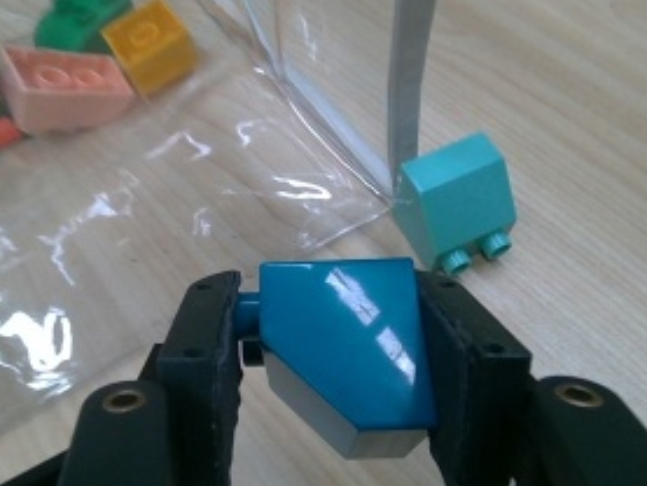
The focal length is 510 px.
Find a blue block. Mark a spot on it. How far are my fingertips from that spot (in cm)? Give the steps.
Where the fingertips would meet: at (319, 306), depth ≈ 11.2 cm
Blue block: at (454, 204), depth ≈ 16.6 cm
Ahead = object depth - fingertip depth = 16.6 - 11.2 = 5.4 cm
Right of the fingertips ≈ 4.8 cm
Down from the fingertips ≈ -3.0 cm
Distance = sqrt(ahead^2 + right^2 + down^2) = sqrt(5.4^2 + 4.8^2 + (-3.0)^2) = 7.8 cm
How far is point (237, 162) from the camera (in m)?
0.21
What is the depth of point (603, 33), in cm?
22.4
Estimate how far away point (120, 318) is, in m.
0.19
